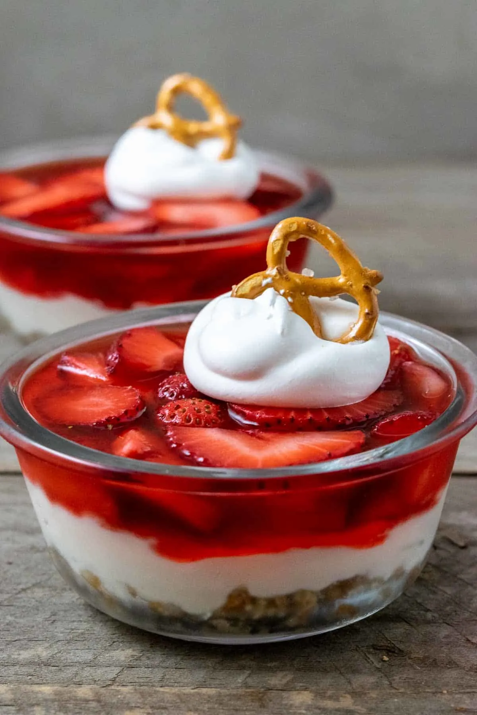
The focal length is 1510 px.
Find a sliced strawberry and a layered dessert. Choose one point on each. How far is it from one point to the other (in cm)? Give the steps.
Sliced strawberry: pixel (261, 446), depth ≈ 31.8 cm
Layered dessert: pixel (244, 457), depth ≈ 31.4 cm
Gap in the image plane ≈ 0.4 cm
Depth gap = 31.8 - 31.4 = 0.4 cm
Total distance = sqrt(gap in the image plane^2 + depth gap^2) = sqrt(0.4^2 + 0.4^2) = 0.6 cm
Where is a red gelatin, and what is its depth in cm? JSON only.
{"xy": [226, 448], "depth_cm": 31.8}
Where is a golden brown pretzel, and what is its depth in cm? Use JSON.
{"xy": [316, 286], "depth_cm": 34.6}
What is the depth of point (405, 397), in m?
0.346
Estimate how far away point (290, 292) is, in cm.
34.1
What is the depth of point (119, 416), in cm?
33.5
